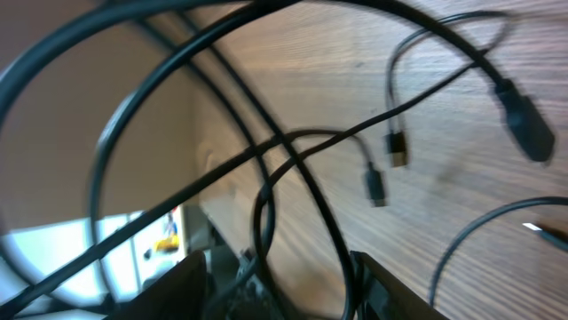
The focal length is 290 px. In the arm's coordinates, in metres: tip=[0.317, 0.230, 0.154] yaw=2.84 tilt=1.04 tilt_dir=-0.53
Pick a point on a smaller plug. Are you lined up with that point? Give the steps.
Smaller plug: at (399, 159)
Where the gripper would land if it went straight down: (508, 184)
Error right in the image ≈ -0.080 m
Error up in the image ≈ -0.001 m
Image right, in the arm's axes = (cos(yaw), sin(yaw)) = (cos(2.84), sin(2.84)) = (-0.955, 0.297)
Image up, in the arm's axes = (-sin(yaw), cos(yaw)) = (-0.297, -0.955)
Move = error right × image right + error up × image up = -0.080 × (-0.955, 0.297) + (-0.001) × (-0.297, -0.955) = (0.077, -0.023) m
New position = tip + move = (0.317, 0.230) + (0.077, -0.023) = (0.394, 0.207) m
Length of the move = √(0.077² + (-0.023)²) = 0.080 m
Lined up (within 0.02 m)? 0.080 ≥ 0.02, so no
